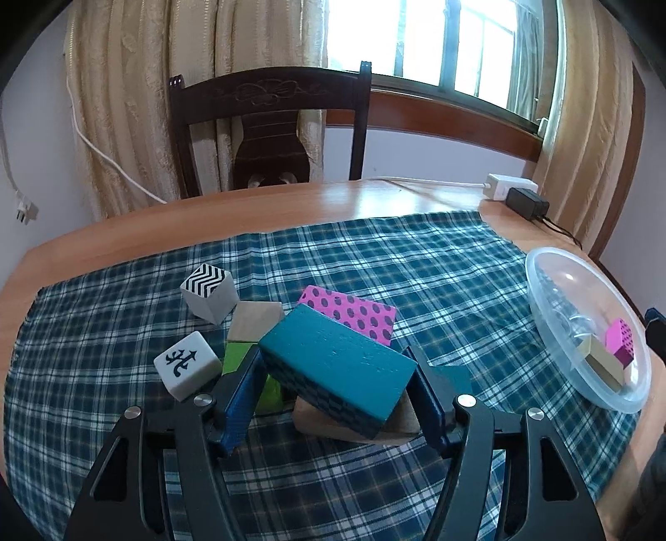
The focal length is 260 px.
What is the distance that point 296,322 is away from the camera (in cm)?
10.9

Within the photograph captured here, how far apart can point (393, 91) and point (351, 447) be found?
32.11 inches

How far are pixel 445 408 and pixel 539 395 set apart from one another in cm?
14.1

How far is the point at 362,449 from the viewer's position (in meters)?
0.118

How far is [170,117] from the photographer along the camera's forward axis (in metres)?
0.389

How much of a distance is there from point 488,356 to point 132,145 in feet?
2.702

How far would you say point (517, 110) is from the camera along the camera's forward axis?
1759mm

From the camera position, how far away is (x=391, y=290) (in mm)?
212

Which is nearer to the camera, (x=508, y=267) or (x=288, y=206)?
(x=508, y=267)

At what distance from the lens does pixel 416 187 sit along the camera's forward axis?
0.412m

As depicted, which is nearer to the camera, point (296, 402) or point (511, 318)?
point (296, 402)

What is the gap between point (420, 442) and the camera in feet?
0.395

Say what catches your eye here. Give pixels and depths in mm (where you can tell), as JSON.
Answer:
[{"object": "plain wooden block", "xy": [333, 424], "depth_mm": 105}, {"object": "small teal cube", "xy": [453, 376]}, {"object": "long teal block", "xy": [336, 366], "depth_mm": 94}, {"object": "bowl", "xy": [541, 266]}, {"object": "green block", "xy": [237, 356]}, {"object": "dark wooden chair", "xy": [266, 124], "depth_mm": 422}]

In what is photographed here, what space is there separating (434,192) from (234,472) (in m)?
0.455

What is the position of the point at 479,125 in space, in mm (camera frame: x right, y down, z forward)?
(488, -523, 638)

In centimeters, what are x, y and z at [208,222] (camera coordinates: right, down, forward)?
(-15.6, -7.4, 28.6)

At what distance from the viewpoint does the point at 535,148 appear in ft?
2.267

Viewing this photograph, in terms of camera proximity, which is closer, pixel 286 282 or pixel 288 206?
pixel 286 282
